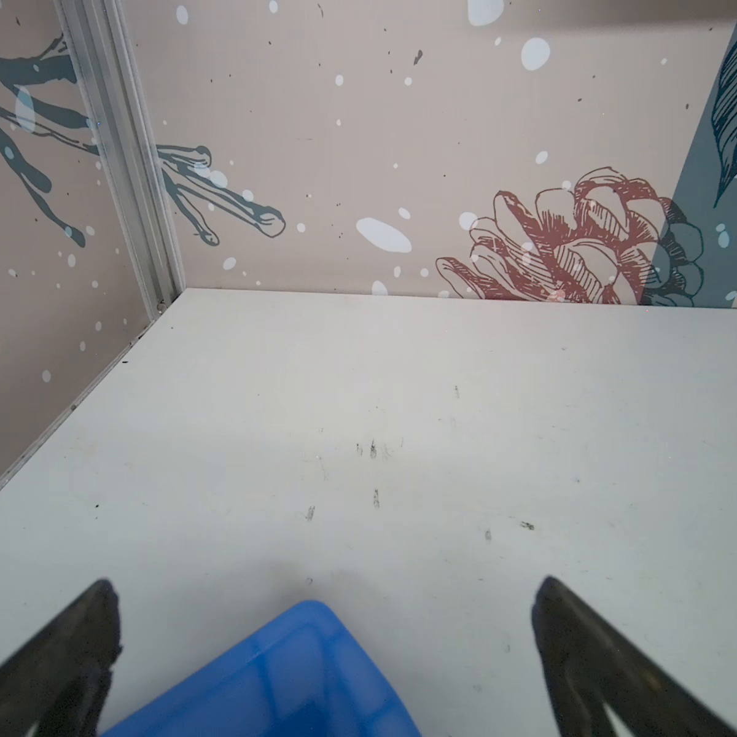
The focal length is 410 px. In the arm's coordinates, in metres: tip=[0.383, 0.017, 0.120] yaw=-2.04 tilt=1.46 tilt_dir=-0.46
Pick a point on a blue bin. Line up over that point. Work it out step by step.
Blue bin: at (297, 682)
Where the gripper would land: (326, 717)
Gap right in the image: about -0.010 m
Gap up in the image: about 0.012 m
Image right, in the arm's axes = (cos(yaw), sin(yaw)) = (cos(-2.04), sin(-2.04)) = (-0.452, -0.892)
Image up, in the arm's axes = (-sin(yaw), cos(yaw)) = (0.892, -0.452)
Move = gap right * image right + gap up * image up = -0.010 * (-0.452, -0.892) + 0.012 * (0.892, -0.452) = (0.015, 0.003) m
Target = tip + move = (0.383, 0.017) + (0.015, 0.003) = (0.398, 0.020) m
Length of the move = sqrt(0.015^2 + 0.003^2) = 0.015 m
Lined up to begin with (within 0.02 m)? 0.015 < 0.02, so yes
